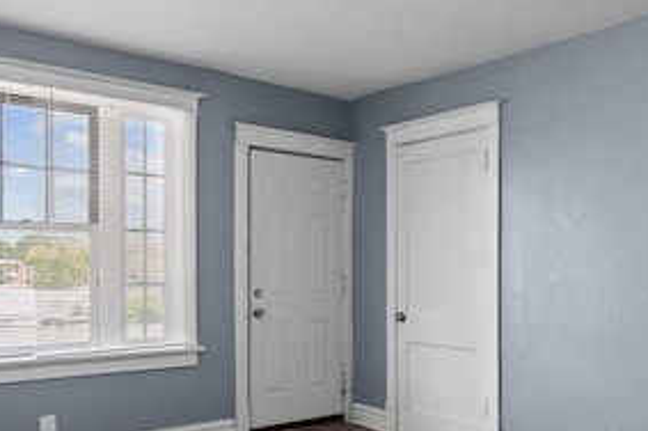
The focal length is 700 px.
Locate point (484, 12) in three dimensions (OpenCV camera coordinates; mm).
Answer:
(876, -1078, 3784)

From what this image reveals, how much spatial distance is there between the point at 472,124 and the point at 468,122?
45 millimetres

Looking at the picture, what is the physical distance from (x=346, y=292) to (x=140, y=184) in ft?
5.97

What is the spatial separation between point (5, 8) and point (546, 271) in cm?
334

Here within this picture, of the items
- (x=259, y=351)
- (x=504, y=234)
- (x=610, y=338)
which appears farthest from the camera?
(x=259, y=351)

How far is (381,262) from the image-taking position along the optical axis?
212 inches

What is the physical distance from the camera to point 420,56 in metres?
4.58

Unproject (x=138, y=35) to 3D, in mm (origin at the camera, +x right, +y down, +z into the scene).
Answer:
(-1070, -1043, 4400)

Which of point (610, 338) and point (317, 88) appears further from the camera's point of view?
point (317, 88)

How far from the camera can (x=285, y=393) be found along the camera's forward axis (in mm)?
5303

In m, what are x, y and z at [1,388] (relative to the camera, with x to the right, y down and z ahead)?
(-1.83, 1.01, 4.16)

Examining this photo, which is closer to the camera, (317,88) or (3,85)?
(3,85)

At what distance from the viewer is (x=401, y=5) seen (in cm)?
374

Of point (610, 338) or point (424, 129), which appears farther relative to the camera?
point (424, 129)

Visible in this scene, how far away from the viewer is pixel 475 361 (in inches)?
179

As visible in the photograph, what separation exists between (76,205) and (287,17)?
1760 millimetres

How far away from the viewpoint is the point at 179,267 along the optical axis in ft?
16.0

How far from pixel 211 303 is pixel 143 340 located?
20.5 inches

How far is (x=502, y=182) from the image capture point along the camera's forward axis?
14.6 ft

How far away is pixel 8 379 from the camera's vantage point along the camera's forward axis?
164 inches

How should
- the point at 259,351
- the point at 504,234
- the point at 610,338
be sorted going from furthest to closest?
the point at 259,351 → the point at 504,234 → the point at 610,338

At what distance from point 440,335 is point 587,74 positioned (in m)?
1.99

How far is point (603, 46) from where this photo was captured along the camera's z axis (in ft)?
12.9
